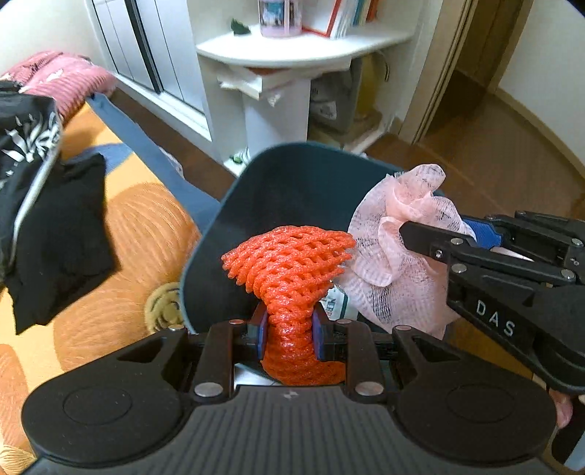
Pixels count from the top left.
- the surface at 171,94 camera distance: 90 centimetres.
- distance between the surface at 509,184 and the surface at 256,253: 123 centimetres.
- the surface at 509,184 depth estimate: 88 centimetres.
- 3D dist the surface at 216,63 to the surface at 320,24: 26 centimetres.
